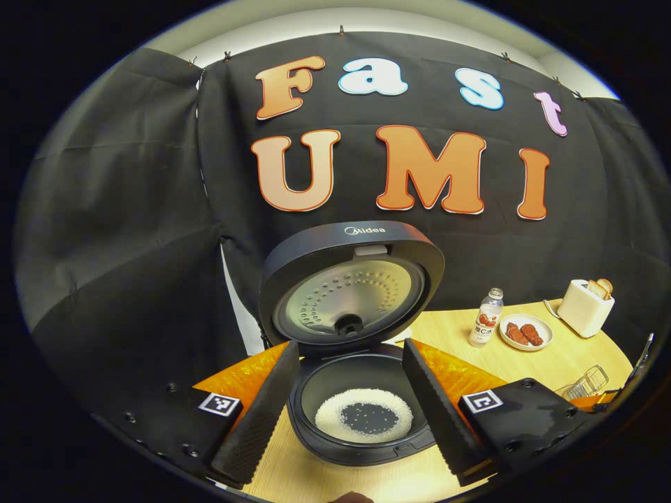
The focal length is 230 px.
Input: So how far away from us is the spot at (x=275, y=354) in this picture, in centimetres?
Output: About 12.2 cm.
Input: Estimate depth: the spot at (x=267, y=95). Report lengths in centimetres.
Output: About 62.2 cm.
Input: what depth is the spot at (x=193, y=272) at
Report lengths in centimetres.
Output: About 71.8 cm.
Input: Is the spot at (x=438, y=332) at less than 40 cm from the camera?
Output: No.
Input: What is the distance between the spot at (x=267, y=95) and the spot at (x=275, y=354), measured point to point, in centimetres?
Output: About 92.5 cm.
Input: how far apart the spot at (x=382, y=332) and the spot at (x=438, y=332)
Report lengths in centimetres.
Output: About 37.7 cm.
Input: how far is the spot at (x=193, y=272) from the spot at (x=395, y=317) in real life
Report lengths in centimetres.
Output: About 73.9 cm.
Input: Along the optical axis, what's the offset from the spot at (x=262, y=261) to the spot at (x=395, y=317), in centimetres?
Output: About -62.7 cm.
